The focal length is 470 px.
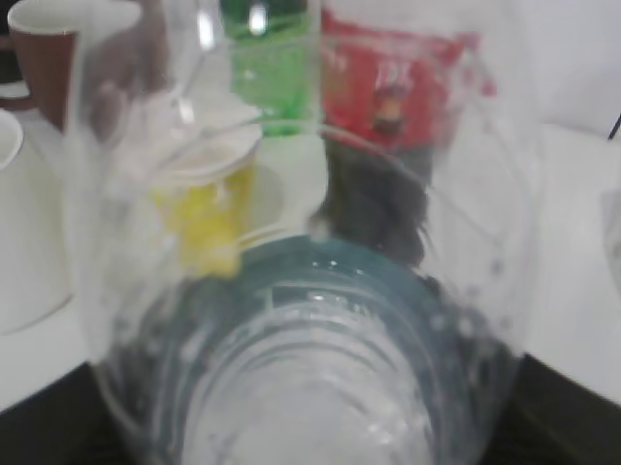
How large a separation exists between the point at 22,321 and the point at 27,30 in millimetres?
175

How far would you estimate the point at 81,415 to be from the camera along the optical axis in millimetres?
67

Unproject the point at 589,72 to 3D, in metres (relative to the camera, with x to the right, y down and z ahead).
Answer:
(0.192, -0.099, 0.333)

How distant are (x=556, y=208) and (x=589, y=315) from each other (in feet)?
0.234

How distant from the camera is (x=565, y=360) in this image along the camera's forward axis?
210 mm

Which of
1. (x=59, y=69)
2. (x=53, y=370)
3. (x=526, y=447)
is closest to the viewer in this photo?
(x=526, y=447)

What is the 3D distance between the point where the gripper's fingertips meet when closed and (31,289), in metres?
0.176

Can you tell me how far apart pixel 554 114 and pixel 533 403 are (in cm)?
34.4

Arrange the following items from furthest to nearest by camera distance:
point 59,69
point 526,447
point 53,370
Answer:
1. point 59,69
2. point 53,370
3. point 526,447

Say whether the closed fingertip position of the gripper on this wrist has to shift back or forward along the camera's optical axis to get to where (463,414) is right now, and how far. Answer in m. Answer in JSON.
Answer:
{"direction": "back", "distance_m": 0.044}

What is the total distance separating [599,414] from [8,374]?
24.7cm

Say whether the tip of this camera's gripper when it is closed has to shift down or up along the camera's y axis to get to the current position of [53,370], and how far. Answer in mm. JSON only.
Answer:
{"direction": "down", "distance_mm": 47}

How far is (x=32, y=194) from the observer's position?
218mm

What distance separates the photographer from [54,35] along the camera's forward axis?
28.9 cm

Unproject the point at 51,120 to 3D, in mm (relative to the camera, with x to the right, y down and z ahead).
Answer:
(-180, -65, 331)

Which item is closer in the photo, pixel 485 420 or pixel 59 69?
pixel 485 420

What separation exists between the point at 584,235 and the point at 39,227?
276 millimetres

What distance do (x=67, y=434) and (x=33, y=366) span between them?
7.76 inches

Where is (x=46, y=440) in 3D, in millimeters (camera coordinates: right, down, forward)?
(-33, 28, 60)

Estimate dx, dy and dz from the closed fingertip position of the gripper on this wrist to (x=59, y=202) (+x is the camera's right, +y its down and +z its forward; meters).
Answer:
(-0.125, -0.031, 0.118)

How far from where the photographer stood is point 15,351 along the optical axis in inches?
9.18

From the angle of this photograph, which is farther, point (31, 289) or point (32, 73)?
point (32, 73)

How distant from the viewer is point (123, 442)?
67 mm

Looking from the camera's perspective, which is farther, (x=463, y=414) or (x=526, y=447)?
(x=463, y=414)

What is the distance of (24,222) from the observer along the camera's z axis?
8.55 inches

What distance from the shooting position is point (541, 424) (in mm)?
61

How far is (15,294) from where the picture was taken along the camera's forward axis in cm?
22.9
